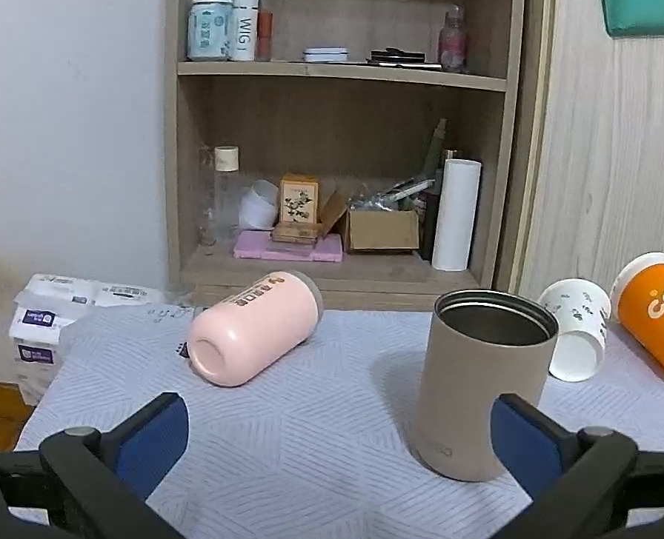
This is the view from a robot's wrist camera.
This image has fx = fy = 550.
Operator: Compute the depth of the surface at (83, 180) in camera coordinates. I need it in centimetres.
Robot: The camera is 111.6 cm from the surface at (83, 180).
Operator: Tell me the distance from the viewpoint to the surface at (155, 274). I need it in centimetres.
Robot: The camera is 120.3 cm from the surface at (155, 274).
Operator: Depth check: which is nearer the camera, the surface at (176, 41) or the beige metal tumbler?
Robot: I'd say the beige metal tumbler.
Operator: What's the camera depth reading for the pink tumbler (centimetres)?
Robot: The camera is 39.5 cm from the pink tumbler.
Operator: If you measured straight from the pale patterned cloth at (296, 450) to the surface at (470, 480) with a ruler, what would you get (centimetres)?
Robot: I get 11.4 cm.
Operator: Depth estimate for the white floral paper cup, please. I need it in centimetres.
Robot: Depth: 42.1 cm.
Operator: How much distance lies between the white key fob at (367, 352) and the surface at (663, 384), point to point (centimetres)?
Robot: This image doesn't seem to have a white key fob in it.
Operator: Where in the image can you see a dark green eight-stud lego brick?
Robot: The camera can't see the dark green eight-stud lego brick from here.
